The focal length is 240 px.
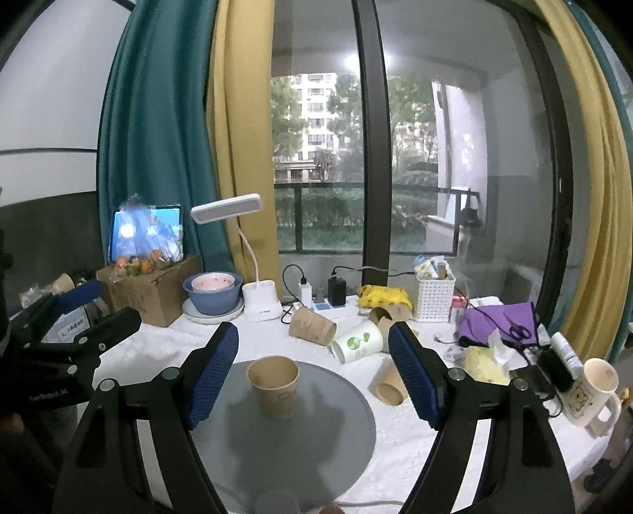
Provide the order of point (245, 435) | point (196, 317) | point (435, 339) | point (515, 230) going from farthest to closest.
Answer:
1. point (515, 230)
2. point (196, 317)
3. point (435, 339)
4. point (245, 435)

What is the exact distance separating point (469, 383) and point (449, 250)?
0.778 m

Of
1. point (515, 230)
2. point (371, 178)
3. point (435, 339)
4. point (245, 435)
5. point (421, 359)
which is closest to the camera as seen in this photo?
point (421, 359)

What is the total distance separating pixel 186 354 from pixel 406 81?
0.943m

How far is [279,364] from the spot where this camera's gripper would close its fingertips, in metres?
0.239

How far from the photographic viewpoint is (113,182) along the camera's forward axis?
1.756 ft

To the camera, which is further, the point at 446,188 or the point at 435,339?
the point at 446,188

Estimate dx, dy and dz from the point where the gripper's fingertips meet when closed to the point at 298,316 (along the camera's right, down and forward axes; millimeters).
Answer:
(-34, 86, 383)

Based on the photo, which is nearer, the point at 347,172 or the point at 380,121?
the point at 380,121

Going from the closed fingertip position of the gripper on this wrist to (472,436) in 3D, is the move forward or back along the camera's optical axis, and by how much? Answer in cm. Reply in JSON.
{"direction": "back", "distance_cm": 8.6}

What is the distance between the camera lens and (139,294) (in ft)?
1.624

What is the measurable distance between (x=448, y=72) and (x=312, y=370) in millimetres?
956

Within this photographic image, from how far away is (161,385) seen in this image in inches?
2.50

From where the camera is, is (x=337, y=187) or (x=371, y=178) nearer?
(x=371, y=178)

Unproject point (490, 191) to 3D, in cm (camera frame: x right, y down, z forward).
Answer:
(61.8, -23.6, 66.7)

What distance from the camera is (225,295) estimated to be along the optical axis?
574mm

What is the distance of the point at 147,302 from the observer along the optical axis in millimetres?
501

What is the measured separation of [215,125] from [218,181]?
14.7cm

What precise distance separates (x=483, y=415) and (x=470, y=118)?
889mm

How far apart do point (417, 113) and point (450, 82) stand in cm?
20.5

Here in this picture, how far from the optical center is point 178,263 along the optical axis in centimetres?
61.0

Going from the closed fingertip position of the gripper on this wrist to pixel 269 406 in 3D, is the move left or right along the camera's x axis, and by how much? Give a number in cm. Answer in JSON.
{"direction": "left", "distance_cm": 6.2}

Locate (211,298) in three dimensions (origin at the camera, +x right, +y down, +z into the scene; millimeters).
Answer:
(-251, 97, 555)

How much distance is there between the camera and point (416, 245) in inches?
28.57

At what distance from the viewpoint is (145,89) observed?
493mm

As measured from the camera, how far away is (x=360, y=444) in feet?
0.831

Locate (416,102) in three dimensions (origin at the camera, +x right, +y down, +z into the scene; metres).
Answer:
(0.317, -0.480, 0.590)
